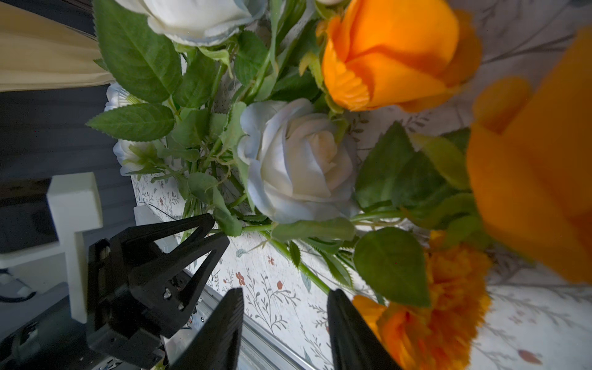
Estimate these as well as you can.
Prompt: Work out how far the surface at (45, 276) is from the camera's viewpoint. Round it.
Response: Measured from the camera, the surface at (45, 276) is 13 cm away.

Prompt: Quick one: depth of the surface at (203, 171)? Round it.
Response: The surface at (203, 171) is at a depth of 21 cm.

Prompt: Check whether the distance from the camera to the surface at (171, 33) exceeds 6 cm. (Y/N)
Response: Y.

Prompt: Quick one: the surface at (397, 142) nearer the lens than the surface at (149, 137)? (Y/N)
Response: Y.

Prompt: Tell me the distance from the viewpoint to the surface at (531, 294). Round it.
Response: From the look of it, the surface at (531, 294) is 10 cm from the camera.

